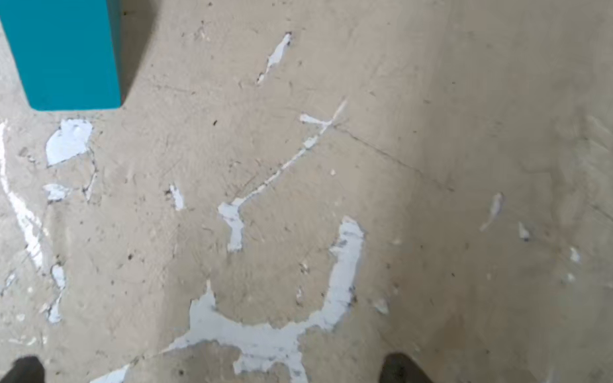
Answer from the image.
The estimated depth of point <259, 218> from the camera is 15 centimeters.
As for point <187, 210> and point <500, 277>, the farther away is point <500, 277>.
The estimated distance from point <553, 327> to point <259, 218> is 11 centimeters.
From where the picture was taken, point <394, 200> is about 16 centimeters away.
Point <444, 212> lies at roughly 17 centimeters from the camera.
